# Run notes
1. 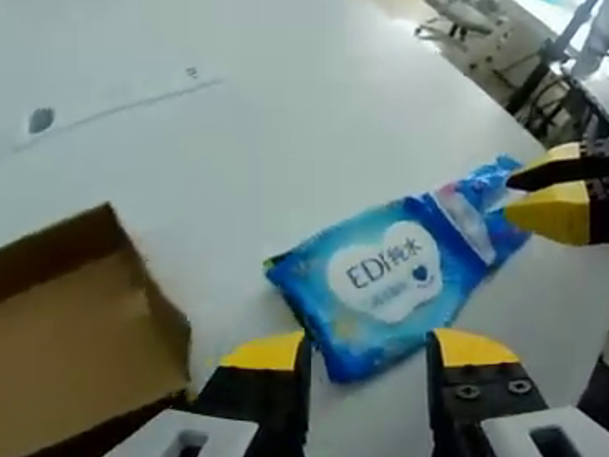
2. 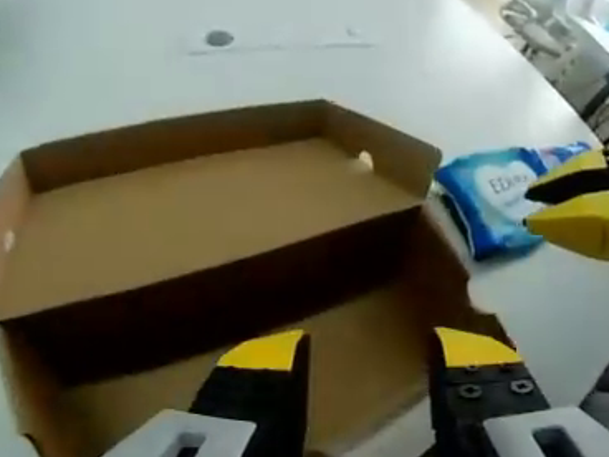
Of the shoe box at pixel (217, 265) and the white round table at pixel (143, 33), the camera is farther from the white round table.
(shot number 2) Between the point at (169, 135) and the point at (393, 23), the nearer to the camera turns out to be the point at (169, 135).
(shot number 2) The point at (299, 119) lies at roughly 0.326 metres from the camera.
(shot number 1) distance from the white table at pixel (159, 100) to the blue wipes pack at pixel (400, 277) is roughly 0.331 metres
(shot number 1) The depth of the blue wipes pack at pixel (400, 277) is 0.274 metres.
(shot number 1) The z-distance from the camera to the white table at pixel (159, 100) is 0.375 metres.
